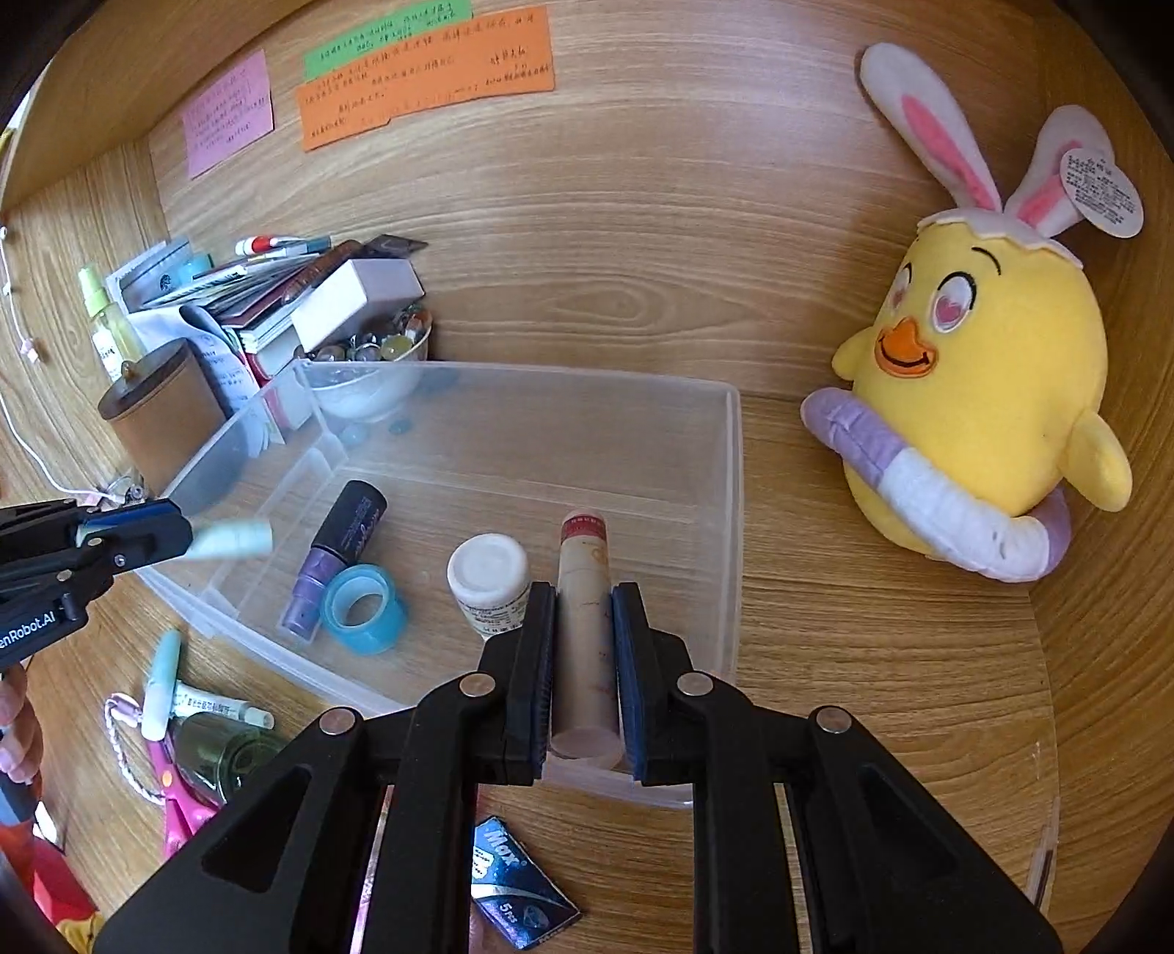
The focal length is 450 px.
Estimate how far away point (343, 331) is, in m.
0.27
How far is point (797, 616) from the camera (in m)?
0.18
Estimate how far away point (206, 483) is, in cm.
18.2
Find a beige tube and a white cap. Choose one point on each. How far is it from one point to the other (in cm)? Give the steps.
Beige tube: at (585, 710), depth ≈ 8.7 cm
White cap: at (486, 568), depth ≈ 15.2 cm
Gap across the image ≈ 3.8 cm
Depth gap = 15.2 − 8.7 = 6.5 cm
Distance = √(gap across the image² + depth gap²) = √(3.8² + 6.5²) = 7.5 cm
